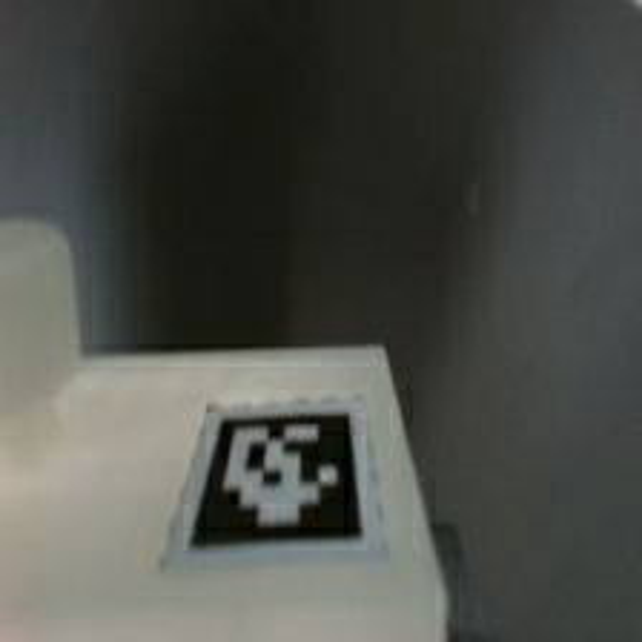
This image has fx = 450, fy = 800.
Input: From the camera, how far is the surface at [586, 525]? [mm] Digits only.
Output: 141
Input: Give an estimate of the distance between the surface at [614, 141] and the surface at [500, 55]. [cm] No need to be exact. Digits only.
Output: 3
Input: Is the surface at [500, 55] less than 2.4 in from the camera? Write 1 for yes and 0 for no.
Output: 0
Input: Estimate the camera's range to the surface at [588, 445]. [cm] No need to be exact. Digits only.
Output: 14
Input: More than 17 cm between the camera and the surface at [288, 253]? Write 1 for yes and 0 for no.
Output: 0
